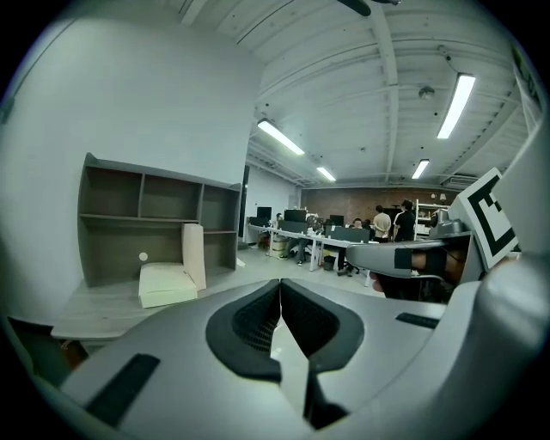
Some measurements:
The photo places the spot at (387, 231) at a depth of 2.94 meters.
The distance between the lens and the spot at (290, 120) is 1.99 meters.
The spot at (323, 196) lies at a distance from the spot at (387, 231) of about 2.83 meters.
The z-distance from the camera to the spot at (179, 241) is 0.67 meters.
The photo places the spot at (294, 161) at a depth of 3.68 meters.
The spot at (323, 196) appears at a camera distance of 5.22 meters.
